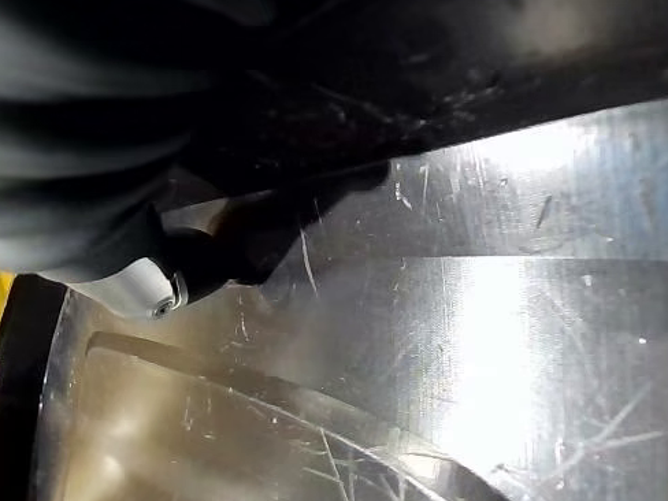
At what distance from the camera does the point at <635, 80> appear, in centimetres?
6.7
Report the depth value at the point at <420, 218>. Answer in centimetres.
8.8
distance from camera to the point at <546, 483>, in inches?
2.8
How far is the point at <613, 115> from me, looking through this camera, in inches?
2.8
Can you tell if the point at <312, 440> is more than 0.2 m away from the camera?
nope
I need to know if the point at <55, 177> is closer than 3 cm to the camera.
nope
